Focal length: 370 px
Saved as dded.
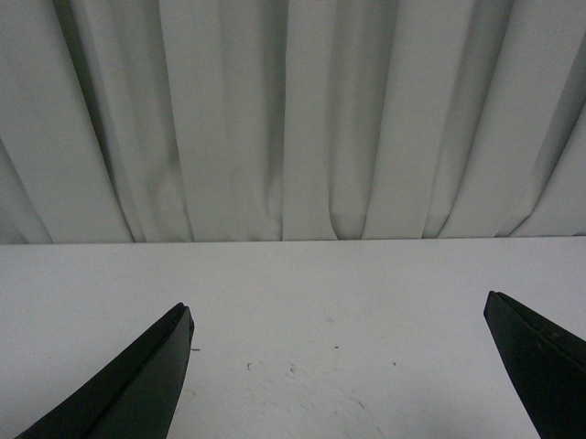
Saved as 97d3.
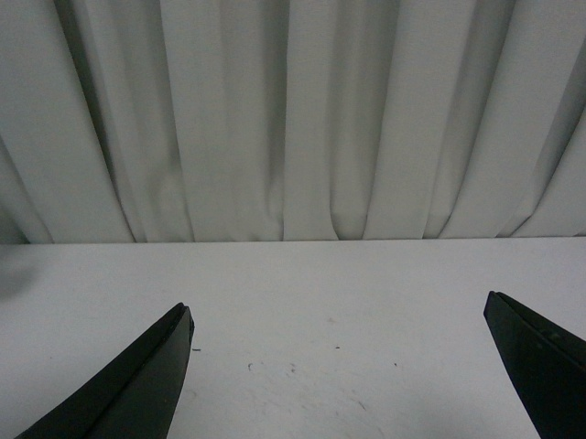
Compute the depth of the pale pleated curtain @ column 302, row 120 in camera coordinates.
I'd estimate 45.2 centimetres.

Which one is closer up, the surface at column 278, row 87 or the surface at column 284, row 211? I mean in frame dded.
The surface at column 278, row 87.

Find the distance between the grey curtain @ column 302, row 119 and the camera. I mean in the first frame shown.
The grey curtain @ column 302, row 119 sits about 45.2 centimetres away.

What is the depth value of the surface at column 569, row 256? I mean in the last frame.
The depth is 55.2 centimetres.

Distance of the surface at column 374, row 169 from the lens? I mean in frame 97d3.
Its depth is about 51.9 centimetres.

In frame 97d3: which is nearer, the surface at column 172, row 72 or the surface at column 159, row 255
Looks like the surface at column 172, row 72.

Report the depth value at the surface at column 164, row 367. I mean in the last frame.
8.3 centimetres or so.

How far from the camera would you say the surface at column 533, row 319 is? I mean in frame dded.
Roughly 8.5 centimetres from the viewpoint.

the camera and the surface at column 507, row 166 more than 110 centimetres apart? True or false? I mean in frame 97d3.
False

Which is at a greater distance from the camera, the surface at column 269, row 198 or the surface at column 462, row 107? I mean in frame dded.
The surface at column 269, row 198 is more distant.

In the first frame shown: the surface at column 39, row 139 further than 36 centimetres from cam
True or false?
True

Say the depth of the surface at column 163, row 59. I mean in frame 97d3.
About 43.2 centimetres from the camera.

